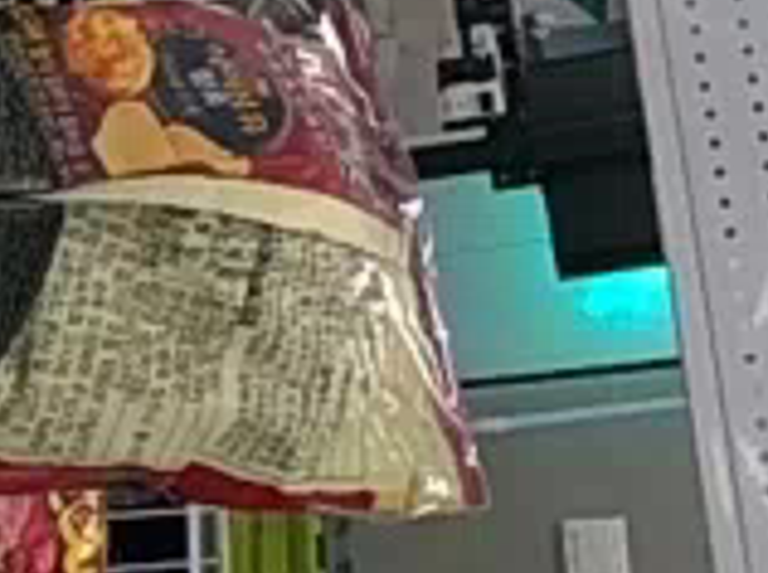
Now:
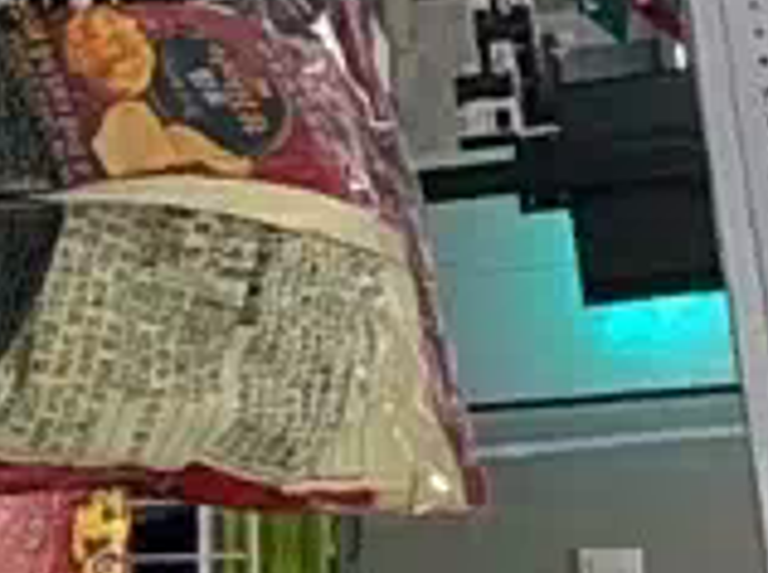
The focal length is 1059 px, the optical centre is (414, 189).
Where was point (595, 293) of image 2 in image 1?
[571, 268]
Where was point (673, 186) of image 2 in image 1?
[642, 166]
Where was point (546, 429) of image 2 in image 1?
[528, 406]
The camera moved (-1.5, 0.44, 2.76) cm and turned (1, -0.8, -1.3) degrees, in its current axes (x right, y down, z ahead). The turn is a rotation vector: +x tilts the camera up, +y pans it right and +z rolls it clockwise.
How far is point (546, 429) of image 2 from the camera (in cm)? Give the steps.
Match in image 1: (528, 406)
Lens distortion: small
With the camera's turn undone = (528, 406) rotated by (-1, 0.8, 1.3) degrees = (538, 428)
Disparity in x = 538 - 546 = -8 px, too small to triangulate
Depth ≈ 216.5 cm
